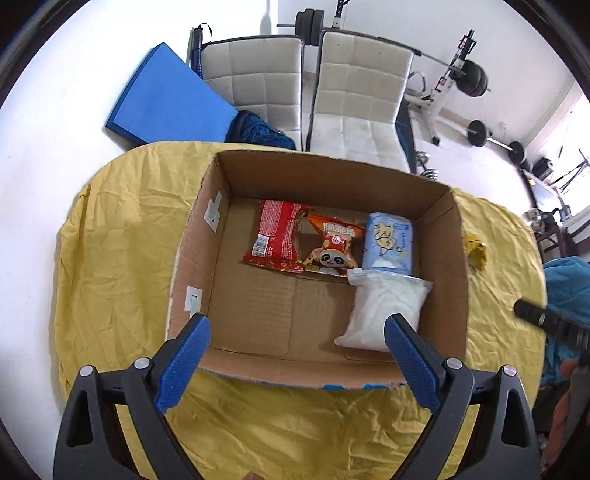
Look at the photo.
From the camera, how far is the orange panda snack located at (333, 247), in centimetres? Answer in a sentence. In this image, the depth of the orange panda snack located at (333, 247) is roughly 27.9cm.
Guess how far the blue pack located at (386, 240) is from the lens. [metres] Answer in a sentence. Measured from the camera, the blue pack located at (386, 240) is 0.299m away.
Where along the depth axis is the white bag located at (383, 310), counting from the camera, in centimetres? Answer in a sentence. Seen from the camera, the white bag located at (383, 310) lies at a depth of 24.7cm.
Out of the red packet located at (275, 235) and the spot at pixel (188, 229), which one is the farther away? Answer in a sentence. Comparing the red packet located at (275, 235) with the spot at pixel (188, 229), the object at greater depth is the red packet located at (275, 235).
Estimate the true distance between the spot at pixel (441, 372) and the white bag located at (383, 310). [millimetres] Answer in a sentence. The direct distance between the spot at pixel (441, 372) and the white bag located at (383, 310) works out to 195mm.
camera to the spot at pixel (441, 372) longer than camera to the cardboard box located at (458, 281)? no
